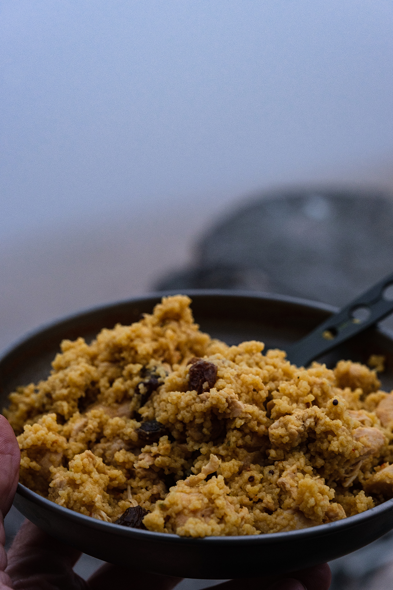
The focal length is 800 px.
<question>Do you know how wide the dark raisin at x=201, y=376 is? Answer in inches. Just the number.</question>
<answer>0.5</answer>
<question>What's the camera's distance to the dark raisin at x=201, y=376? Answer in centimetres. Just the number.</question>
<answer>33.3</answer>
